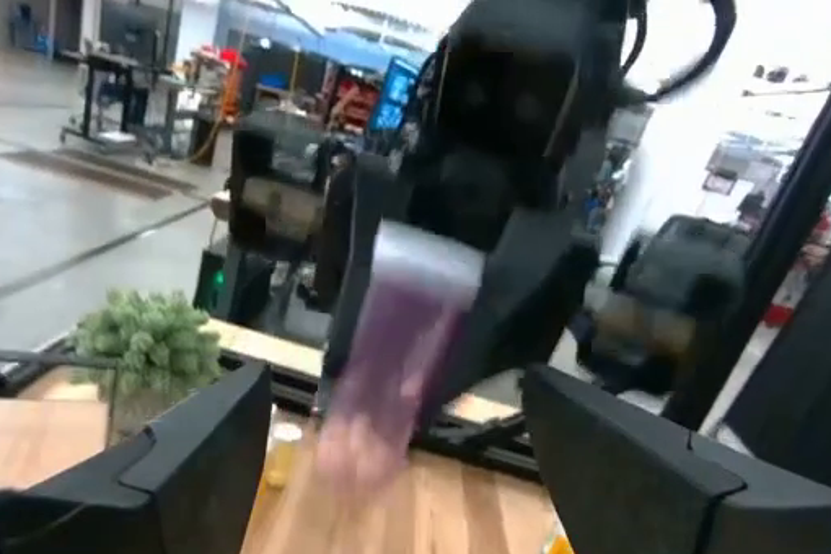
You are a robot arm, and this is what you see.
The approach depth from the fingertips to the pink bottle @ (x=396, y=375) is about 2.7 centimetres.
